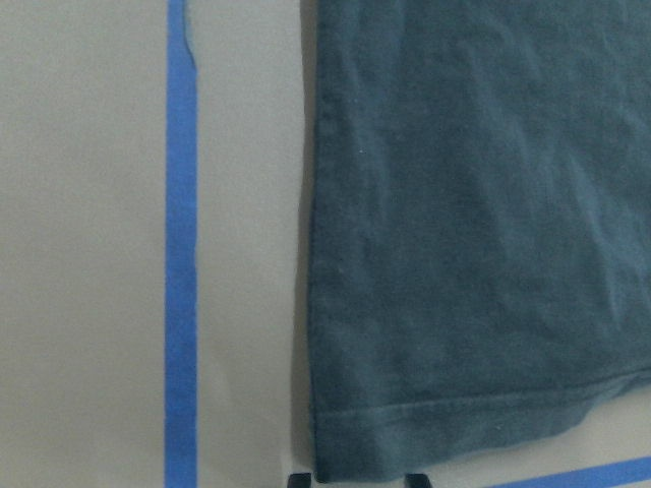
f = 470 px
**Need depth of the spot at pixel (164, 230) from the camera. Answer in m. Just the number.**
0.153

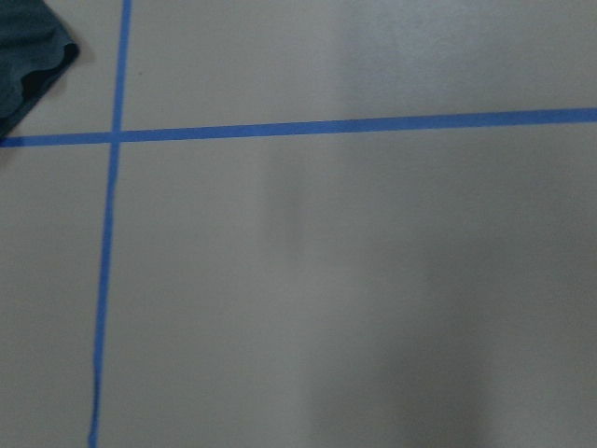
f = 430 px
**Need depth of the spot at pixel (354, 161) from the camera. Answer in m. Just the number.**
0.326

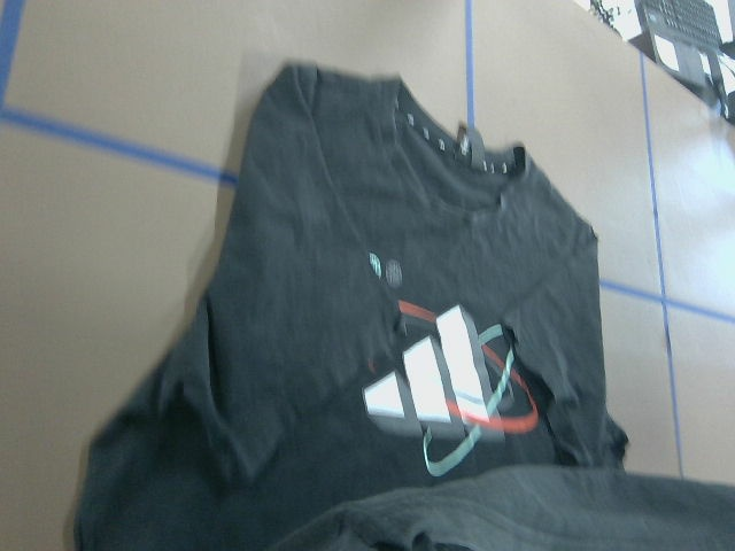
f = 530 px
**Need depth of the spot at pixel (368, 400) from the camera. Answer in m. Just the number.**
0.423

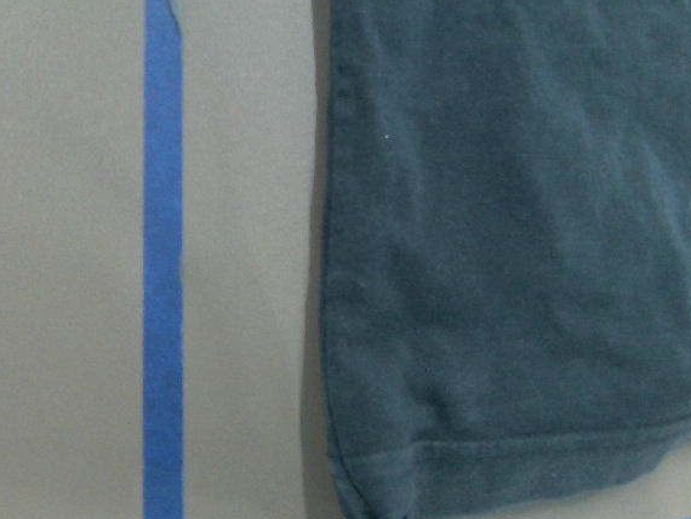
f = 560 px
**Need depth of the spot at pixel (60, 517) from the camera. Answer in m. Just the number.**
0.140

